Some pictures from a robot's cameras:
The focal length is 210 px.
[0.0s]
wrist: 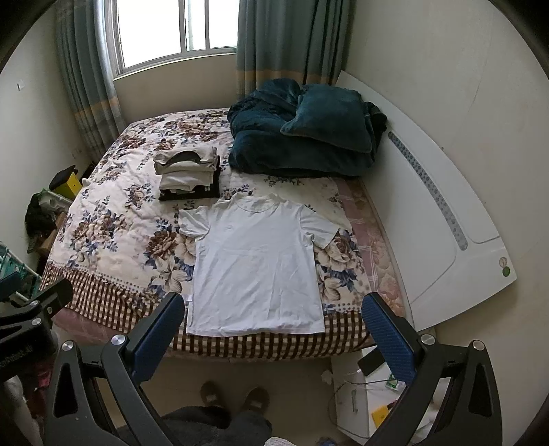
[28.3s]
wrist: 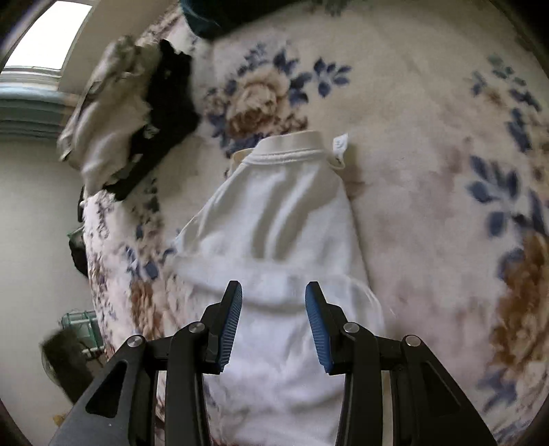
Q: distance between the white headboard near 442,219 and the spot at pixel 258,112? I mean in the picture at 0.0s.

99.3 cm

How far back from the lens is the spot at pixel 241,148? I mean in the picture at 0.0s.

95.6 cm

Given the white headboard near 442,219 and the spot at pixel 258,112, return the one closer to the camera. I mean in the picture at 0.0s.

the white headboard near 442,219

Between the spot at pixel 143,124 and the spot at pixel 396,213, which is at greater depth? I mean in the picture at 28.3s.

the spot at pixel 143,124

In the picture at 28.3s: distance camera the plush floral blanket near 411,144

15.8 cm

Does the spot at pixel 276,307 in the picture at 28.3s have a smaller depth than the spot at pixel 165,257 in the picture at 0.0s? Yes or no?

yes

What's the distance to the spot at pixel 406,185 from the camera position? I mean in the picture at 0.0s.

75.2 cm

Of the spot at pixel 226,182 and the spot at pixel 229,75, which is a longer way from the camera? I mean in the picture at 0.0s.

the spot at pixel 229,75

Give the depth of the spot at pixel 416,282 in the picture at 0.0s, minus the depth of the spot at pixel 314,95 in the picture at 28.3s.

45.2 cm

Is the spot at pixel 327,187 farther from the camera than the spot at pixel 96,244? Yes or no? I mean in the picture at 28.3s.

no

